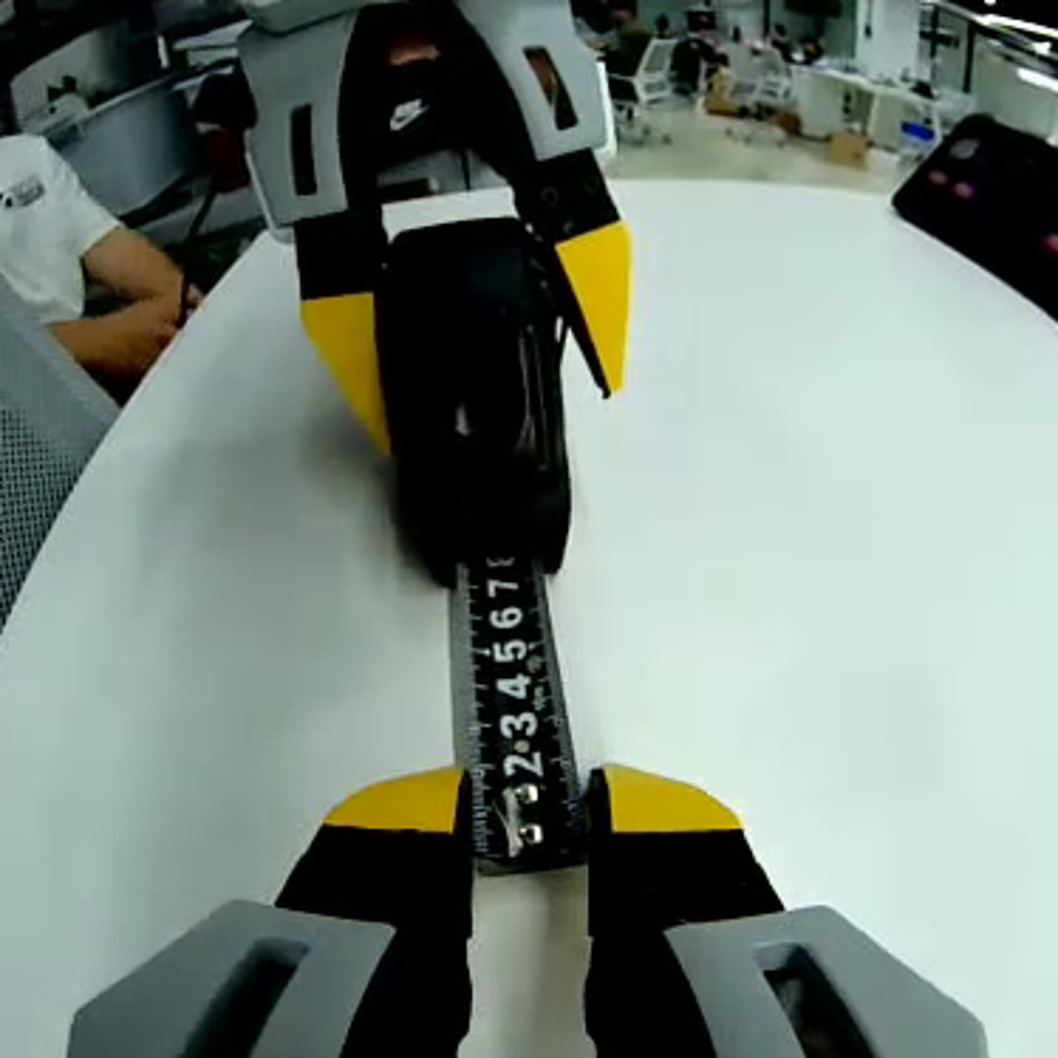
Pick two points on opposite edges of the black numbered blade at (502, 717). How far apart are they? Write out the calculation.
Physical size ≈ 2.4 cm
Edge pixels: (460, 724), (564, 707)
Apparent size = √((564 - 460)² + (724 - 707)²) = 105 px
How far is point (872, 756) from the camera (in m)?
0.122
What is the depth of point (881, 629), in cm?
14.9
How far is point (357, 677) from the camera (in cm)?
15.4
